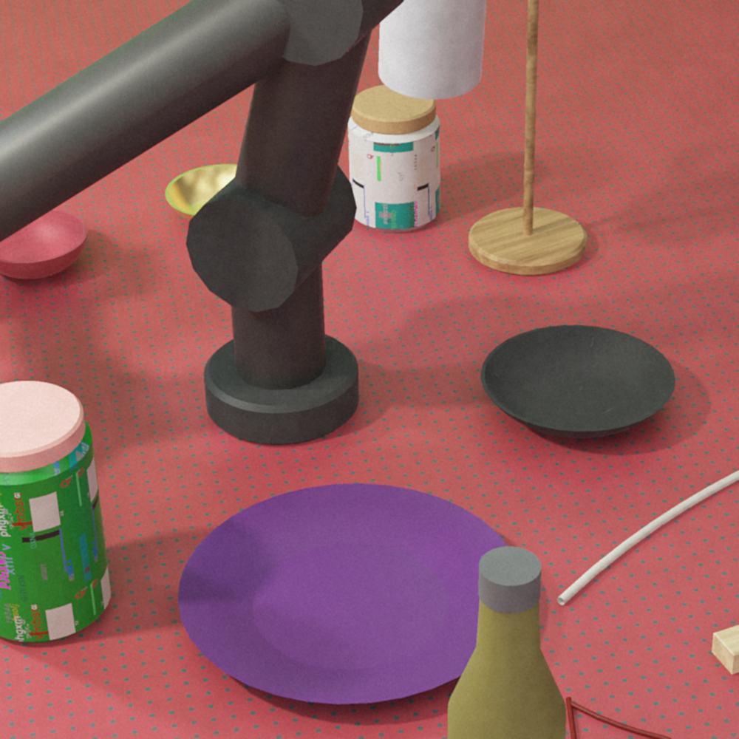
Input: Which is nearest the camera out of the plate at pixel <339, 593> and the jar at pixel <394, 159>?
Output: plate
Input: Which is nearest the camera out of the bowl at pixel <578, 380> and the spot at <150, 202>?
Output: bowl at pixel <578, 380>
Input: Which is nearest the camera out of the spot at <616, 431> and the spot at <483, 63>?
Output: spot at <616, 431>
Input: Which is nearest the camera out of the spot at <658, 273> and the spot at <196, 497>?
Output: spot at <196, 497>
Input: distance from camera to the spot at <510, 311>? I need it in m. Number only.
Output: 1.57
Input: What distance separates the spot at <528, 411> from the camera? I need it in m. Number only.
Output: 1.45
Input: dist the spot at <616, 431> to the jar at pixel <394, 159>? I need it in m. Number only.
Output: 0.37
